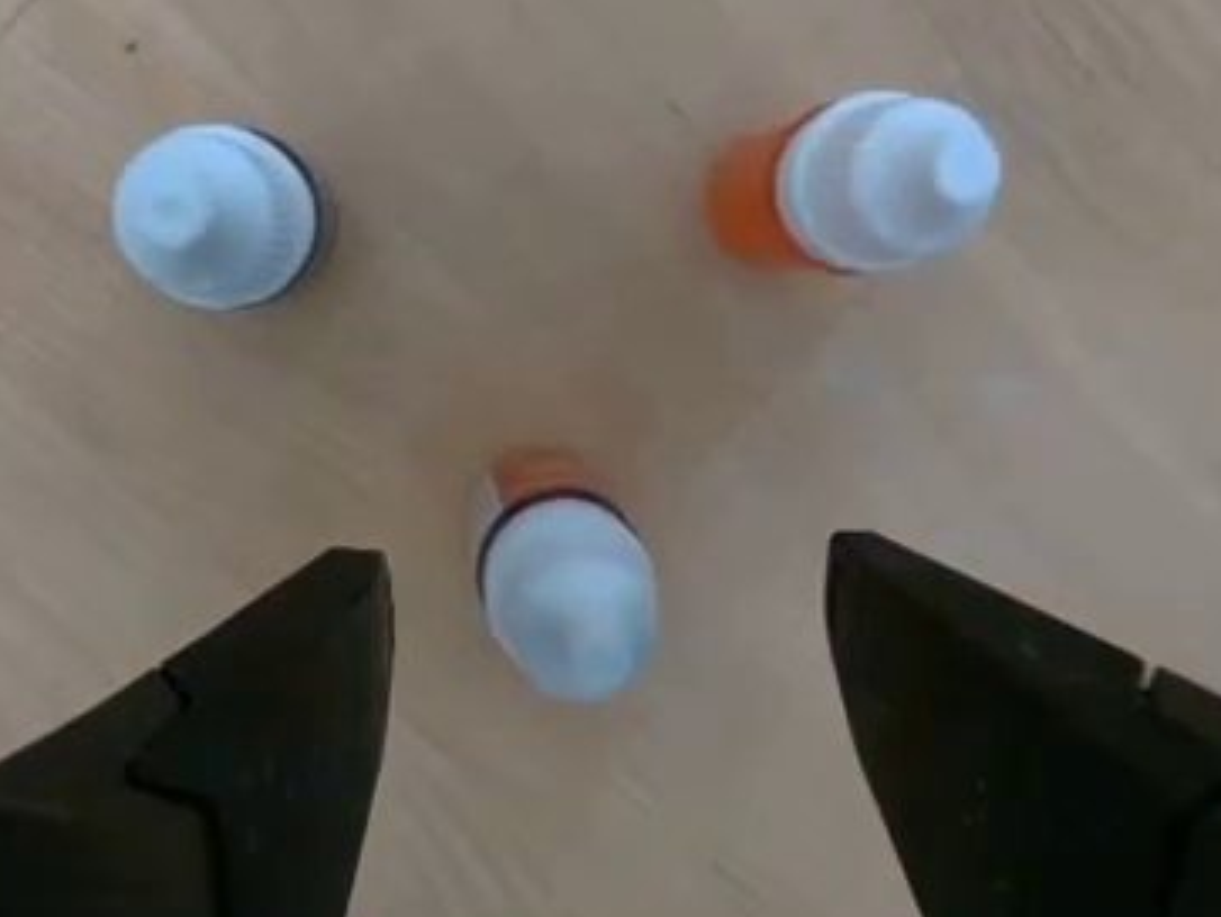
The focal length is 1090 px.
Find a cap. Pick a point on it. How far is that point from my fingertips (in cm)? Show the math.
Where the fingertips would meet: at (612, 573), depth ≈ 10.9 cm
Cap: at (214, 197), depth ≈ 9.2 cm
Forward = object depth − fingertip depth = 9.2 − 10.9 = -1.7 cm
Right of the fingertips ≈ -3.5 cm
Down from the fingertips ≈ -3.5 cm
Distance = √(forward² + right² + down²) = √((-1.7)² + (-3.5)² + (-3.5)²) = 5.2 cm
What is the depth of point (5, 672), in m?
0.134
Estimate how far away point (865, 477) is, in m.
0.137
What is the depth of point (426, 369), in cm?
13.2
